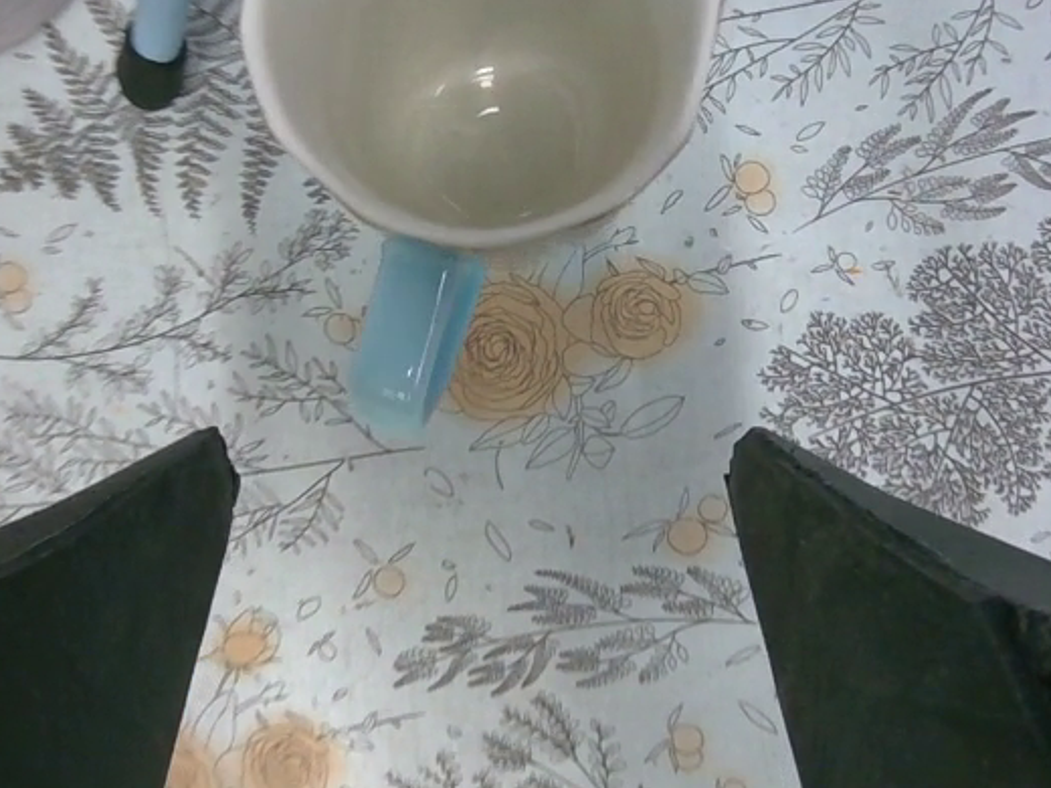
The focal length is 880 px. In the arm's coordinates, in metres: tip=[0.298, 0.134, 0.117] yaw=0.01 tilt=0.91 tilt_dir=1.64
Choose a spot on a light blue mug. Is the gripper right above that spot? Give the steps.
Light blue mug: at (478, 39)
Where the gripper would land: (511, 414)
Gap right in the picture ~ -0.008 m
Gap up in the picture ~ 0.107 m
Picture right, in the arm's axes = (cos(yaw), sin(yaw)) = (cos(0.01), sin(0.01)) = (1.000, 0.010)
Picture up, in the arm's axes = (-sin(yaw), cos(yaw)) = (-0.010, 1.000)
Move = gap right * picture right + gap up * picture up = -0.008 * (1.000, 0.010) + 0.107 * (-0.010, 1.000) = (-0.009, 0.107) m
New position = tip + move = (0.298, 0.134) + (-0.009, 0.107) = (0.289, 0.241) m
Length of the move = sqrt((-0.009)**2 + 0.107**2) = 0.107 m
Lined up (within 0.02 m)? 0.107 >= 0.02, so no
